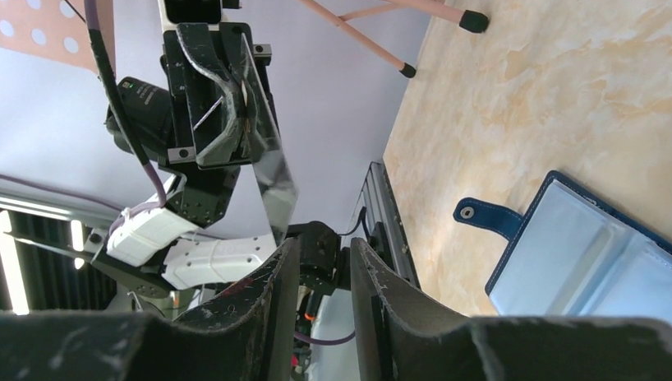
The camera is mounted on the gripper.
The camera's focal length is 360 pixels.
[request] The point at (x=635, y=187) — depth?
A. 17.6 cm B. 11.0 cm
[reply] A
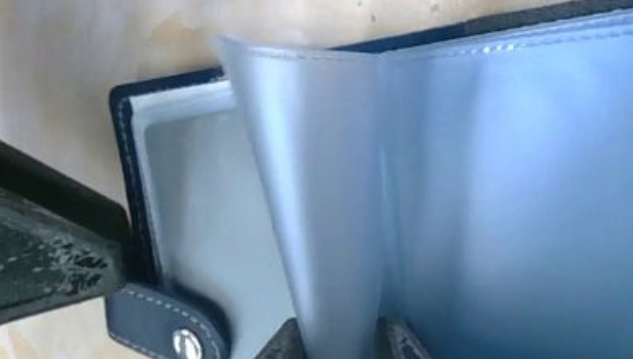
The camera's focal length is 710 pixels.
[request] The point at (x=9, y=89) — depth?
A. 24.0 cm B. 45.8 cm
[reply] A
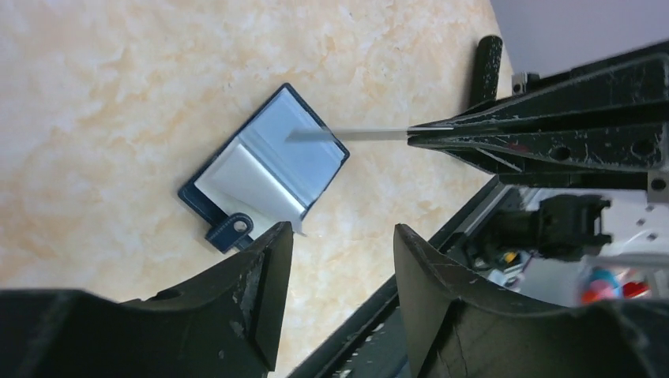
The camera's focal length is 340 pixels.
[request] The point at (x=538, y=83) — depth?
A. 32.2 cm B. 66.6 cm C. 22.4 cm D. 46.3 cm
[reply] C
